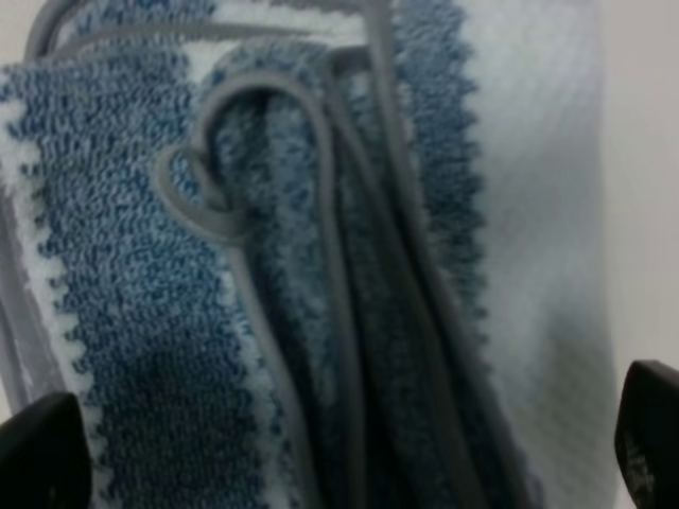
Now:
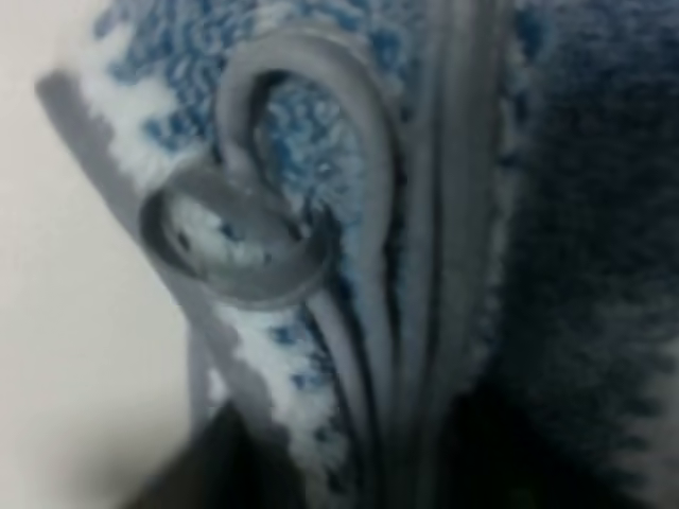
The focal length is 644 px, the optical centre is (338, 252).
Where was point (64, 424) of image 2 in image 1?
out of view
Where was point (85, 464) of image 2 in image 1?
out of view
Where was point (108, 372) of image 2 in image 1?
out of view
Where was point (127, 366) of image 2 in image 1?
out of view
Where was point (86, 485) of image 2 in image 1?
out of view
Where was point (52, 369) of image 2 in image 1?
out of view
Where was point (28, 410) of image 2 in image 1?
out of view
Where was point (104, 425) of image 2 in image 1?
out of view
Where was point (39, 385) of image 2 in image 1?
out of view
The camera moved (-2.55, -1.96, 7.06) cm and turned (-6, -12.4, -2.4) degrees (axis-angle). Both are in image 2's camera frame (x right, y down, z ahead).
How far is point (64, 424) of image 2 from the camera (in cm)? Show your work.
Match in image 1: out of view, so can't triangulate
Depth ≈ 12.7 cm
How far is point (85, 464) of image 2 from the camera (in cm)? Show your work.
Match in image 1: out of view, so can't triangulate
Depth ≈ 13.0 cm
